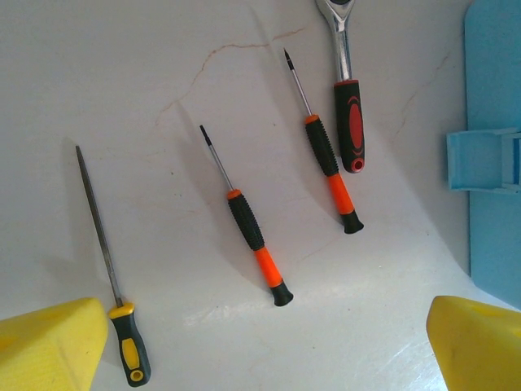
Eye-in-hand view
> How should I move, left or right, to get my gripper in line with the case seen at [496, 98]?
right
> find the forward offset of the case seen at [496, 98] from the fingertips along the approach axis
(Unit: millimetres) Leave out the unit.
172
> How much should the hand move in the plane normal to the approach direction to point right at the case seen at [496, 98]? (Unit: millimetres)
170 to the right; 35 up
